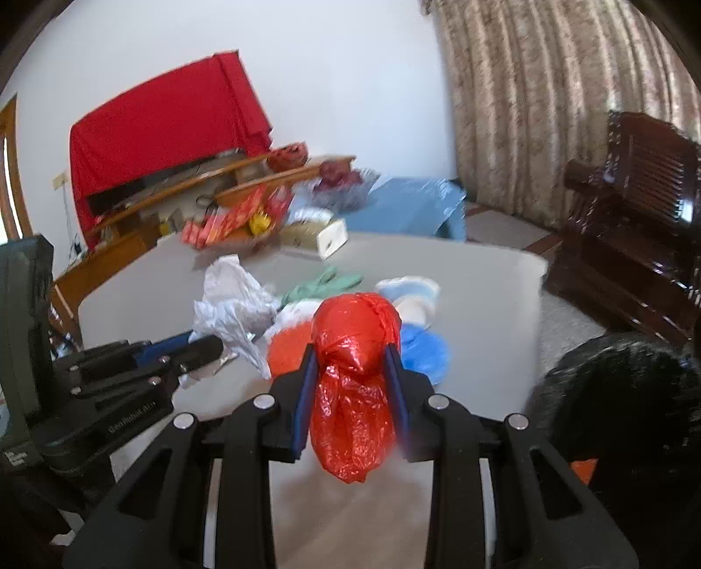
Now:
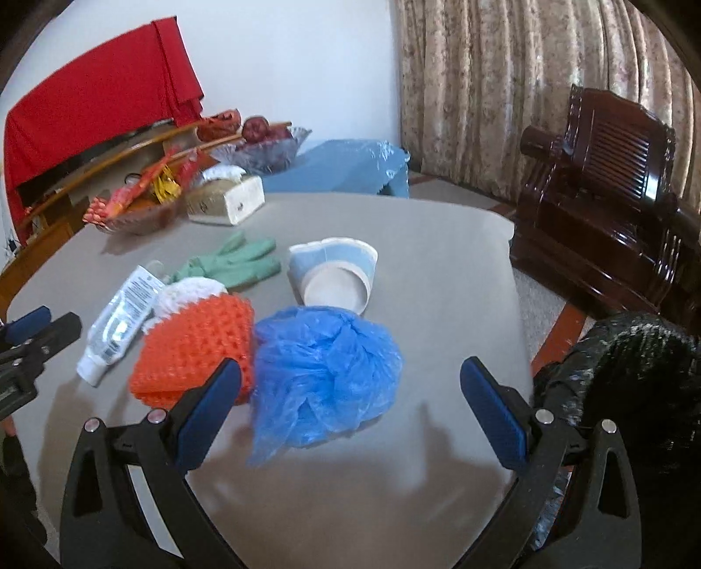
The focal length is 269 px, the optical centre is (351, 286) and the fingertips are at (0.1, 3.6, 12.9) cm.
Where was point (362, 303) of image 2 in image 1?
[428, 323]
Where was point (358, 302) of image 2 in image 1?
[425, 322]
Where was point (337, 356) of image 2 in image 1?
[413, 351]
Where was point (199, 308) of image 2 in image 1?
[315, 323]
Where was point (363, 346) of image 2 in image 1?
[427, 346]
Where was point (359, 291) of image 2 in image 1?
[426, 315]
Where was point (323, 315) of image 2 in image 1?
[406, 327]
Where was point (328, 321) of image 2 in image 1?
[409, 331]
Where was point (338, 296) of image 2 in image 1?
[412, 317]
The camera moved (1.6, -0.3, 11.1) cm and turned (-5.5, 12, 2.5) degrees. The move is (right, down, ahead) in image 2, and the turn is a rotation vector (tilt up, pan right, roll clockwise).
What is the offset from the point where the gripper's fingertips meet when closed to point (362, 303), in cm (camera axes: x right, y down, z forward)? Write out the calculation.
Match in image 1: (428, 323)
Lens distortion: small
With the camera's turn undone = (428, 323) rotated by (5.5, -12, -2.5) degrees = (370, 294)
Parallax in y = 294 - 303 = -9 px, too small to triangulate
Estimated depth: about 20.5 cm
Right of the camera = (x - centre x) * depth / focal length = (362 - 351) * 20.5 / 269 = 0.8 cm
Down from the camera = (y - centre y) * depth / focal length = (303 - 286) * 20.5 / 269 = 1.3 cm
Offset = (right, down, depth) - fingertips = (0.8, 1.3, 20.5) - (0.1, 3.6, 12.9) = (0.7, -2.3, 7.6) cm
Would the fingertips close on that exact spot? no
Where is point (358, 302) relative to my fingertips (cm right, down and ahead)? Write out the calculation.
Match in image 1: (425, 322)
Lens distortion: small
With the camera's turn undone = (425, 322) rotated by (5.5, -12, -2.5) degrees = (367, 293)
Parallax in x = 367 - 358 = 9 px, too small to triangulate
Estimated depth: about 20.4 cm
Right of the camera = (x - centre x) * depth / focal length = (358 - 351) * 20.4 / 269 = 0.5 cm
Down from the camera = (y - centre y) * depth / focal length = (302 - 286) * 20.4 / 269 = 1.2 cm
Offset = (right, down, depth) - fingertips = (0.5, 1.2, 20.4) - (0.1, 3.6, 12.9) = (0.4, -2.4, 7.5) cm
Would the fingertips close on that exact spot? no
